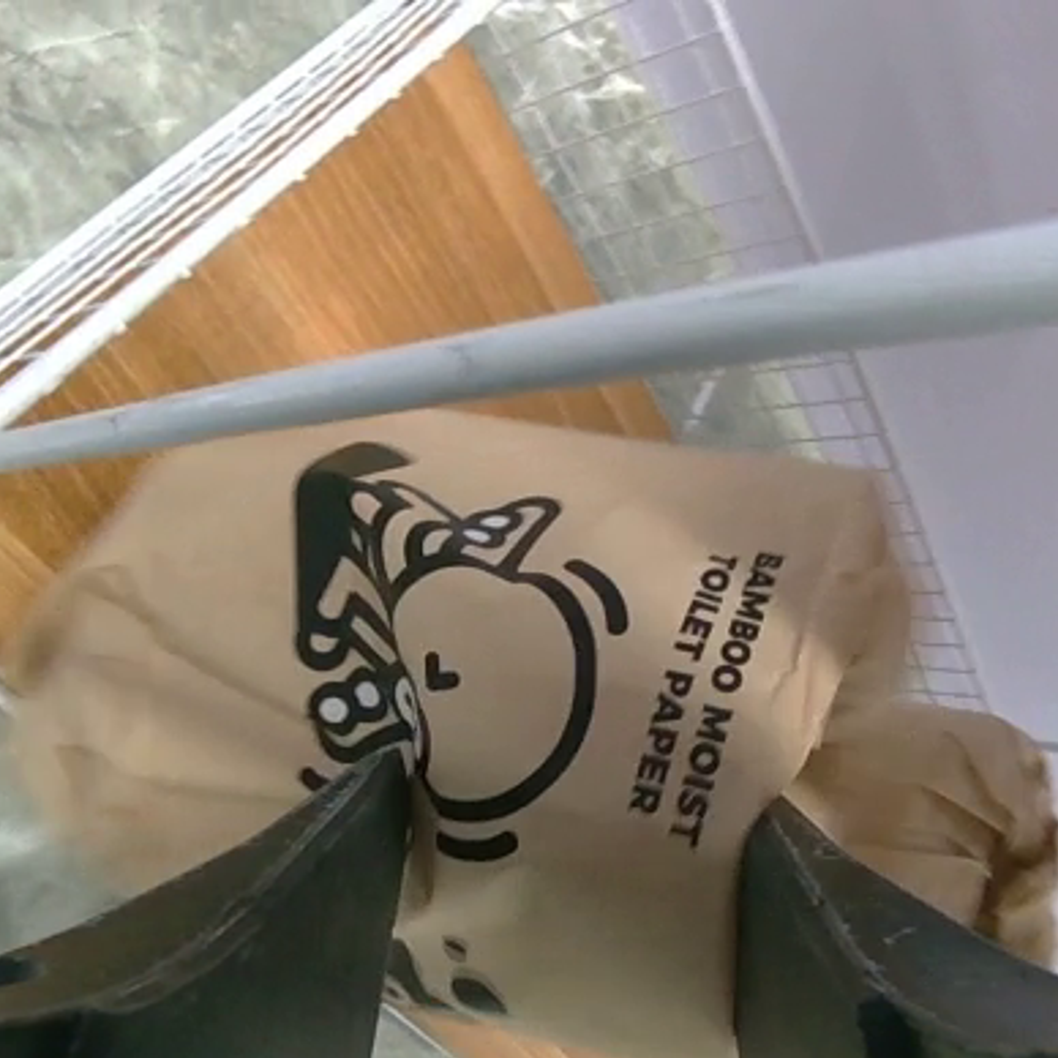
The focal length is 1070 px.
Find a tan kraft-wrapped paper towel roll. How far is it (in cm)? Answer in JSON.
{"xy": [614, 642], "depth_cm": 13.0}
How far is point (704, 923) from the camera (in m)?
0.129
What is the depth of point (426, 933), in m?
0.145
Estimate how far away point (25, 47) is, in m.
0.205
